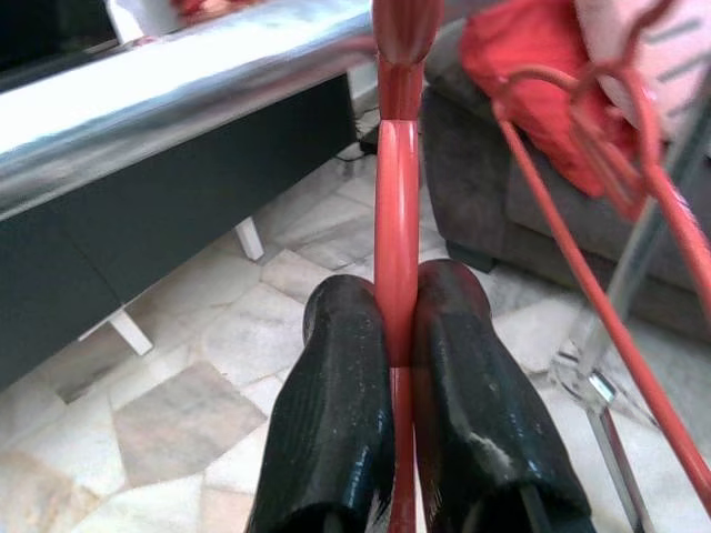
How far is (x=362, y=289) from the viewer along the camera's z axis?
0.09 metres

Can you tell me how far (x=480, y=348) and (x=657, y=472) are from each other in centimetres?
91.6

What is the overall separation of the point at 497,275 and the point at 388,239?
1092 mm

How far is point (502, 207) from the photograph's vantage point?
93.1 centimetres

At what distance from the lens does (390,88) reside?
89mm

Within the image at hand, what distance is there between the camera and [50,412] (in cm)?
101.5

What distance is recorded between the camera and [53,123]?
95 millimetres

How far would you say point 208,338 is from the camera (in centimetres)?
111.2

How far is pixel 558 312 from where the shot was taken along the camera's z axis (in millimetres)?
1025

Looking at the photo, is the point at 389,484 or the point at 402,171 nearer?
the point at 389,484

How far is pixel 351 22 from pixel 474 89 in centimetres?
72.1

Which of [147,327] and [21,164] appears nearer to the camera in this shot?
[21,164]

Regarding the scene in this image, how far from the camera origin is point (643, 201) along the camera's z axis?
0.669ft

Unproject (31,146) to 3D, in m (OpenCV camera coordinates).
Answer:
(-0.070, -0.026, 0.096)

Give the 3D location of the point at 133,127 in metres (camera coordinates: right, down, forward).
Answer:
(-0.054, -0.033, 0.106)

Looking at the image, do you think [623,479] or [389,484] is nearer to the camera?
[389,484]

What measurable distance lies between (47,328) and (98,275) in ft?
0.42

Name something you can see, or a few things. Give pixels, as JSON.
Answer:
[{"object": "red hanger", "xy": [396, 238]}]
